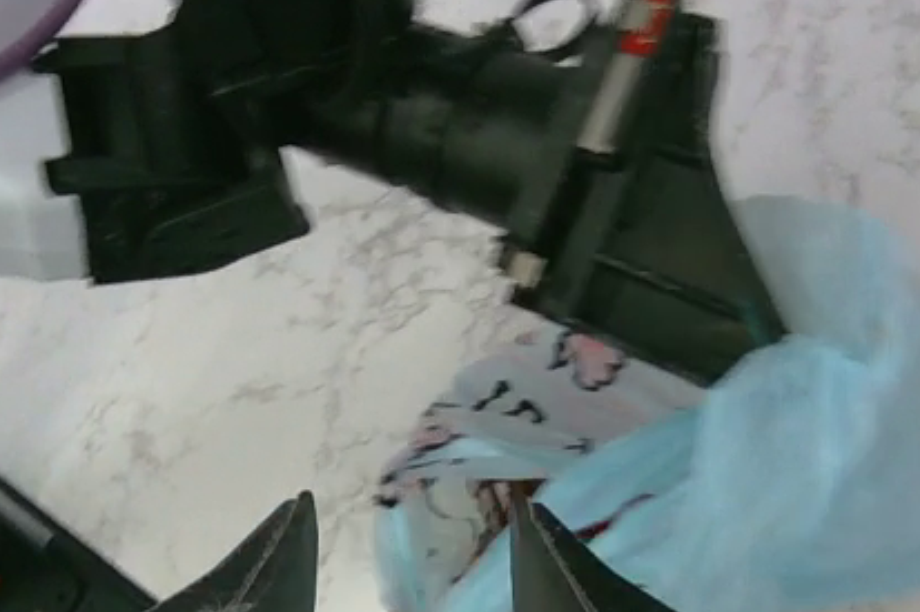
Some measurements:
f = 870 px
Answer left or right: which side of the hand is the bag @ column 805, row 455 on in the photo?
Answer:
right
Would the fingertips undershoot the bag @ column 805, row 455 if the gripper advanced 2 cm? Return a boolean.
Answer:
True
